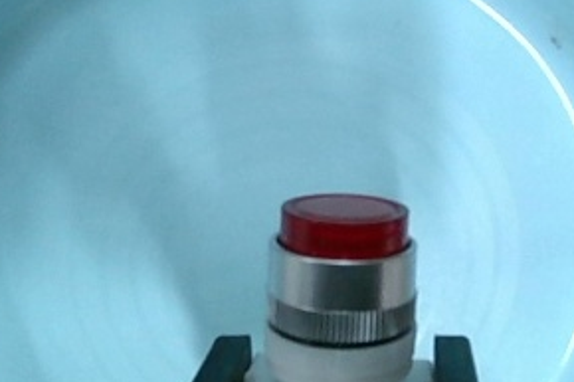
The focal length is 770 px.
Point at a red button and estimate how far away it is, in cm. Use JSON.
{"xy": [323, 226], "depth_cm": 13.4}
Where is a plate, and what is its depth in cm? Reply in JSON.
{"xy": [212, 44], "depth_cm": 16.9}
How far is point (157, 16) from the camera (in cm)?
16.5
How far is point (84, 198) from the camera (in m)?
0.17
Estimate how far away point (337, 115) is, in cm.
17.8
